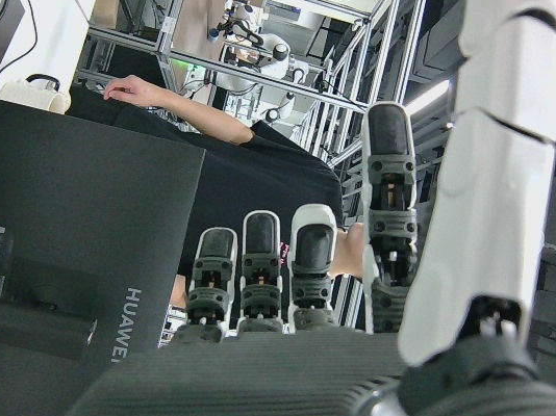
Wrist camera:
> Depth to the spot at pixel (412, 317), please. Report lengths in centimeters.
8.3
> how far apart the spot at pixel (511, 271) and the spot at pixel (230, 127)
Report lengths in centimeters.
143.0
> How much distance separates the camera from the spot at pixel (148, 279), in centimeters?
67.0
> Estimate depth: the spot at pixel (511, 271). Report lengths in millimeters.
75
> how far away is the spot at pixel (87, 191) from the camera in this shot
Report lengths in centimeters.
66.9
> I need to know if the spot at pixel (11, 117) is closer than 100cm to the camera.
Yes.
